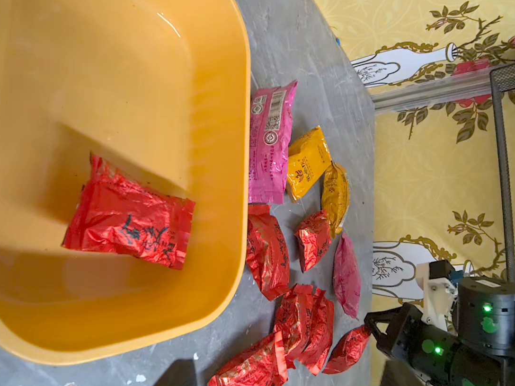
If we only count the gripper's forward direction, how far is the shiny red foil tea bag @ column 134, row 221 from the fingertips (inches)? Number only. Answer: 4.4
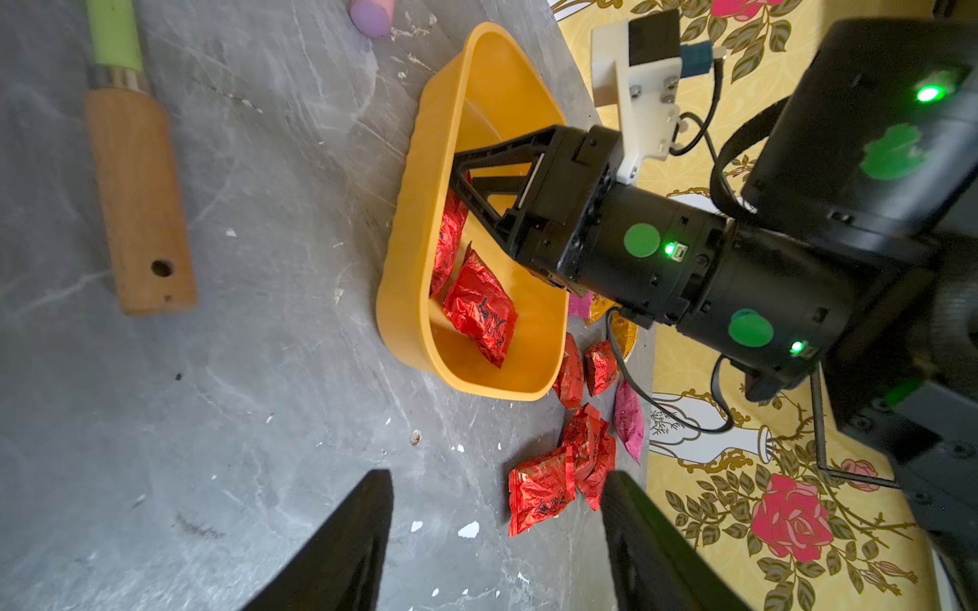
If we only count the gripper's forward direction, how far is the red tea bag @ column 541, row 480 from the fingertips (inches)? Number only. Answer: 6.4
